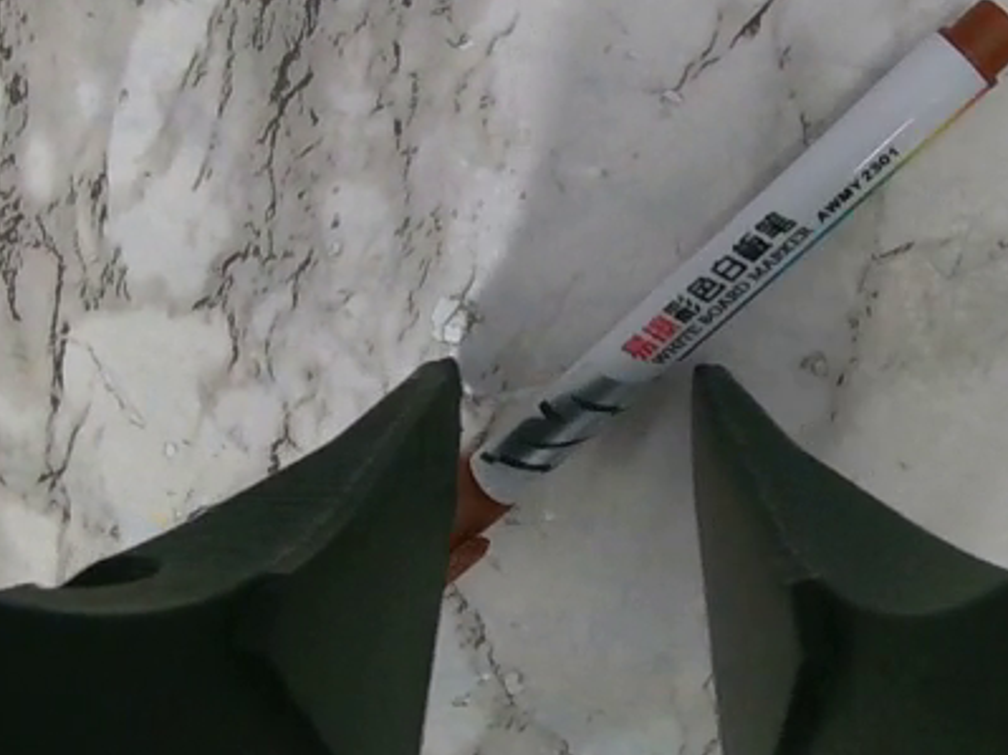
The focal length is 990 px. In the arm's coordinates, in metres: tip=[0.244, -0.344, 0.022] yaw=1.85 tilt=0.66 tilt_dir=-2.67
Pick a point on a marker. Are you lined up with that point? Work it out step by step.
Marker: pixel (951, 71)
Going straight down, the gripper lands at: (575, 385)
Offset right in the picture ≈ 0.051 m
Offset up in the picture ≈ 0.048 m
Picture right, in the arm's axes = (cos(yaw), sin(yaw)) = (cos(1.85), sin(1.85)) = (-0.276, 0.961)
Picture up, in the arm's axes = (-sin(yaw), cos(yaw)) = (-0.961, -0.276)
Move = offset right × picture right + offset up × picture up = 0.051 × (-0.276, 0.961) + 0.048 × (-0.961, -0.276) = (-0.060, 0.036) m
New position = tip + move = (0.244, -0.344) + (-0.060, 0.036) = (0.184, -0.308) m
Length of the move = √((-0.060)² + 0.036²) = 0.070 m
Lined up (within 0.02 m)? 0.070 ≥ 0.02, so no
